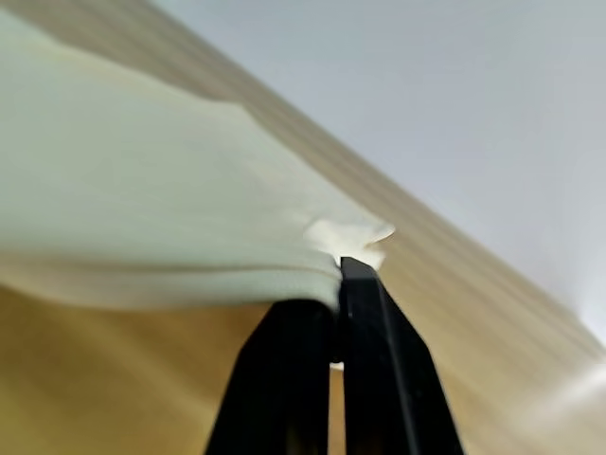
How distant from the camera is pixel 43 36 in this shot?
233 millimetres

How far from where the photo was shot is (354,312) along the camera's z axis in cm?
6.5
